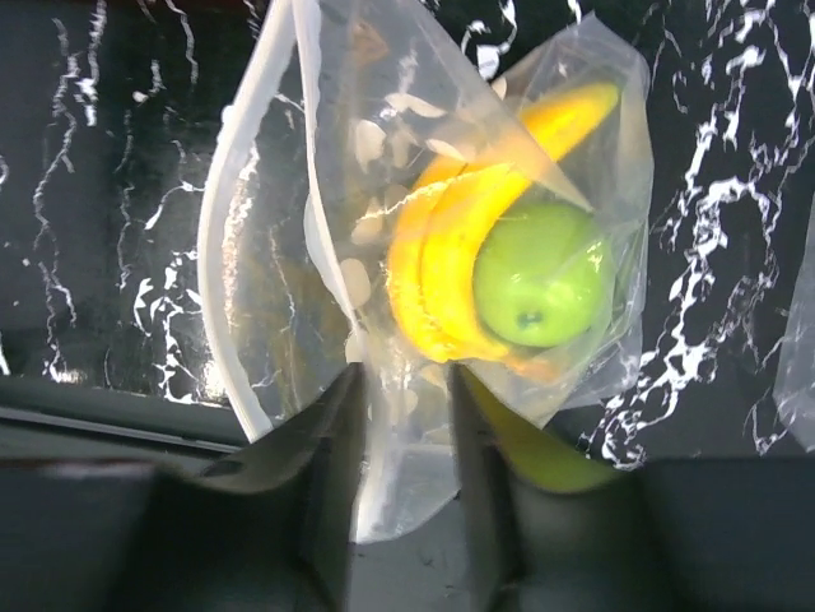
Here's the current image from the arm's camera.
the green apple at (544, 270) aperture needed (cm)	7.5
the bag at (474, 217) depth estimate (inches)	9.9
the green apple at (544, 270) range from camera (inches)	10.0
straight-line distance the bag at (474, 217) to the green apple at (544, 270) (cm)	4.5
